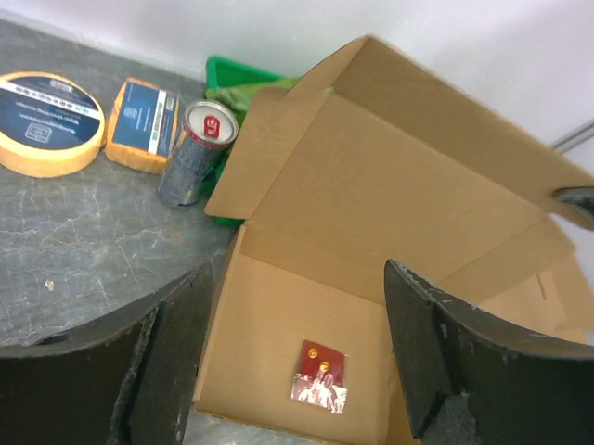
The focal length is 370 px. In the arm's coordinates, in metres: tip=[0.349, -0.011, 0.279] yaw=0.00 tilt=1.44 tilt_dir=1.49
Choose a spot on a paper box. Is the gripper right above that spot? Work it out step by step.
Paper box: at (366, 171)
Spot straight below the gripper: (168, 372)
Error right in the image: about 0.114 m
Error up in the image: about 0.155 m
Image right, in the arm's axes = (cos(yaw), sin(yaw)) = (cos(0.00), sin(0.00)) = (1.000, 0.000)
Image up, in the arm's axes = (-sin(yaw), cos(yaw)) = (0.000, 1.000)
Move = error right * image right + error up * image up = 0.114 * (1.000, 0.000) + 0.155 * (0.000, 1.000) = (0.114, 0.155) m
Goal = tip + move = (0.349, -0.011) + (0.114, 0.155) = (0.463, 0.144) m
Distance to move = sqrt(0.114^2 + 0.155^2) = 0.192 m
Lined up (within 0.02 m)? 0.192 >= 0.02, so no
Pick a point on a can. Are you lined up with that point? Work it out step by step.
Can: at (209, 129)
Spot straight below the gripper: (168, 372)
Error right in the image: about -0.023 m, after correcting for the viewing angle (in raw pixels, the point is right of the landing spot)
Error up in the image: about 0.194 m
Image right, in the arm's axes = (cos(yaw), sin(yaw)) = (cos(0.00), sin(0.00)) = (1.000, 0.000)
Image up, in the arm's axes = (-sin(yaw), cos(yaw)) = (0.000, 1.000)
Move = error right * image right + error up * image up = -0.023 * (1.000, 0.000) + 0.194 * (0.000, 1.000) = (-0.023, 0.194) m
Goal = tip + move = (0.349, -0.011) + (-0.023, 0.194) = (0.326, 0.183) m
Distance to move = sqrt((-0.023)^2 + 0.194^2) = 0.195 m
Lined up (within 0.02 m)? 0.195 >= 0.02, so no
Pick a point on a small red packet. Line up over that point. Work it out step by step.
Small red packet: at (318, 380)
Spot straight below the gripper: (168, 372)
Error right in the image: about 0.173 m
Error up in the image: about 0.003 m
Image right, in the arm's axes = (cos(yaw), sin(yaw)) = (cos(0.00), sin(0.00)) = (1.000, 0.000)
Image up, in the arm's axes = (-sin(yaw), cos(yaw)) = (0.000, 1.000)
Move = error right * image right + error up * image up = 0.173 * (1.000, 0.000) + 0.003 * (0.000, 1.000) = (0.173, 0.003) m
Goal = tip + move = (0.349, -0.011) + (0.173, 0.003) = (0.522, -0.008) m
Distance to move = sqrt(0.173^2 + 0.003^2) = 0.173 m
Lined up to begin with (within 0.02 m)? 0.173 >= 0.02, so no
